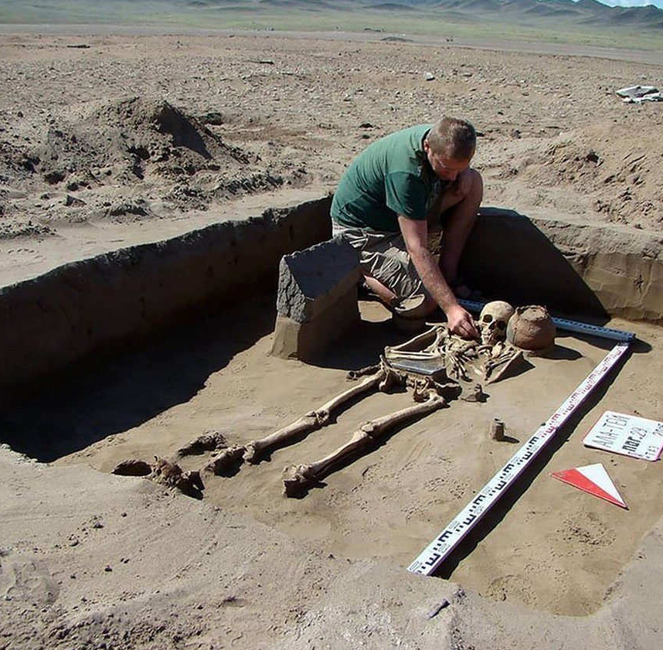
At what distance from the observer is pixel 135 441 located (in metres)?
4.05

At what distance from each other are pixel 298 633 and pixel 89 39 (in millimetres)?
25636

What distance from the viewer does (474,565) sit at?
316 cm

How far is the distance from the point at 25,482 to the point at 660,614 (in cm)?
217

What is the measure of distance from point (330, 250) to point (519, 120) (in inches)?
262

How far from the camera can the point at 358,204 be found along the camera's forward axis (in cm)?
572

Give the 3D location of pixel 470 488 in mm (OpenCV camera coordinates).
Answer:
(606, 716, 3679)

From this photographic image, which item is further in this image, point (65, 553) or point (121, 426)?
point (121, 426)

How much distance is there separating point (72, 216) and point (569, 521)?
3899 mm

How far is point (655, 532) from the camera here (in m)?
3.04

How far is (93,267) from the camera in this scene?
15.8 ft

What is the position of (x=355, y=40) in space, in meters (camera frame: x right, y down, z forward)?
(0.93, -10.83, 32.11)

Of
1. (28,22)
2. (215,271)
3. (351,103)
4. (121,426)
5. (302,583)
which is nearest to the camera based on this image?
(302,583)

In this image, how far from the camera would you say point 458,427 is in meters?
4.22

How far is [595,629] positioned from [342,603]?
2.47 ft

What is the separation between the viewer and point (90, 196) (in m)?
6.40

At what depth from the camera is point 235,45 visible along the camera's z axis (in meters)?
25.1

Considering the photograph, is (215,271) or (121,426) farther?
(215,271)

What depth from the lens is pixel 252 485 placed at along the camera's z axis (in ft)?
11.9

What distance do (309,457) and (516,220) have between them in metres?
2.90

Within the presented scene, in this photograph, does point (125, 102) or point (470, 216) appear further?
point (125, 102)

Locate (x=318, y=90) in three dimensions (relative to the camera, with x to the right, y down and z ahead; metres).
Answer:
(-0.21, -3.81, 13.71)

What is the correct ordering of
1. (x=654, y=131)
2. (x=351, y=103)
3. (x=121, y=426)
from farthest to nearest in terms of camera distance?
1. (x=351, y=103)
2. (x=654, y=131)
3. (x=121, y=426)
